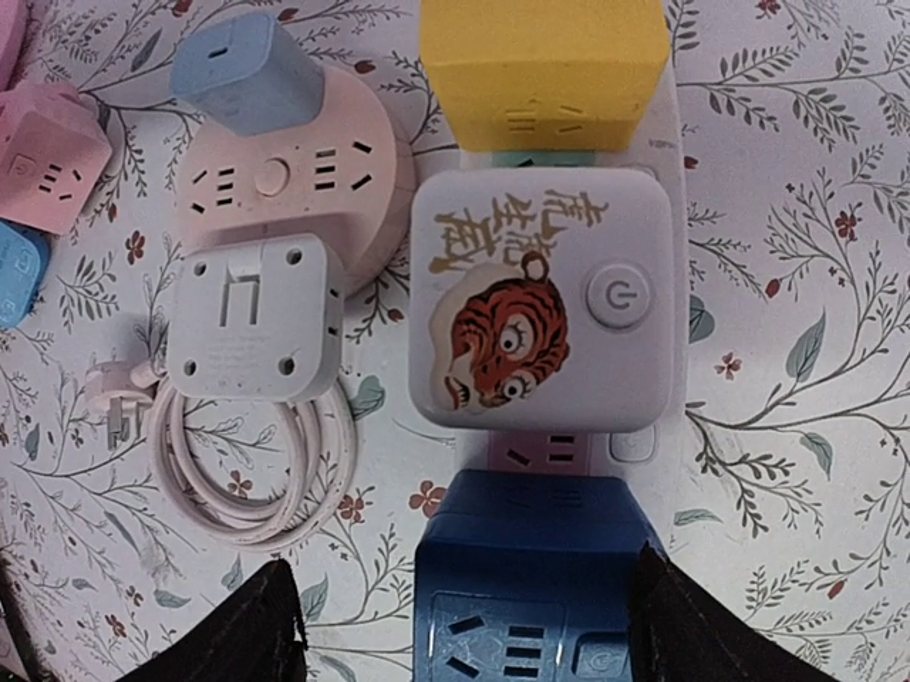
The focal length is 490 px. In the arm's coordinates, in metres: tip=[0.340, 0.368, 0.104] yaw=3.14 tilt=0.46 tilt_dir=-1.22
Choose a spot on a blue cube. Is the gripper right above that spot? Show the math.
Blue cube: at (541, 569)
Going straight down, the gripper lands at: (468, 571)
Gap right in the picture ≈ 0.016 m
Gap up in the picture ≈ 0.001 m
Picture right, in the arm's axes = (cos(yaw), sin(yaw)) = (cos(3.14), sin(3.14)) = (-1.000, 0.002)
Picture up, in the arm's axes = (-sin(yaw), cos(yaw)) = (-0.002, -1.000)
Move = gap right × picture right + gap up × picture up = 0.016 × (-1.000, 0.002) + 0.001 × (-0.002, -1.000) = (-0.016, -0.001) m
Target = tip + move = (0.340, 0.368) + (-0.016, -0.001) = (0.324, 0.367) m
Distance to move = √((-0.016)² + (-0.001)²) = 0.016 m
Lined up (within 0.02 m)? 0.016 < 0.02, so yes
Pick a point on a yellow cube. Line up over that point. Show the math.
Yellow cube: at (545, 64)
Going straight down, the gripper lands at: (468, 571)
Gap right in the picture ≈ 0.021 m
Gap up in the picture ≈ 0.114 m
Picture right, in the arm's axes = (cos(yaw), sin(yaw)) = (cos(3.14), sin(3.14)) = (-1.000, 0.002)
Picture up, in the arm's axes = (-sin(yaw), cos(yaw)) = (-0.002, -1.000)
Move = gap right × picture right + gap up × picture up = 0.021 × (-1.000, 0.002) + 0.114 × (-0.002, -1.000) = (-0.021, -0.114) m
Target = tip + move = (0.340, 0.368) + (-0.021, -0.114) = (0.319, 0.254) m
Distance to move = √((-0.021)² + (-0.114)²) = 0.116 m
Already lined up (within 0.02 m)? 0.116 ≥ 0.02, so no
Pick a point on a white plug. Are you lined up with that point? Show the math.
White plug: at (541, 306)
Going straight down, the gripper lands at: (468, 571)
Gap right in the picture ≈ 0.016 m
Gap up in the picture ≈ 0.058 m
Picture right, in the arm's axes = (cos(yaw), sin(yaw)) = (cos(3.14), sin(3.14)) = (-1.000, 0.002)
Picture up, in the arm's axes = (-sin(yaw), cos(yaw)) = (-0.002, -1.000)
Move = gap right × picture right + gap up × picture up = 0.016 × (-1.000, 0.002) + 0.058 × (-0.002, -1.000) = (-0.016, -0.058) m
Target = tip + move = (0.340, 0.368) + (-0.016, -0.058) = (0.324, 0.310) m
Distance to move = √((-0.016)² + (-0.058)²) = 0.060 m
Lined up (within 0.02 m)? 0.060 ≥ 0.02, so no
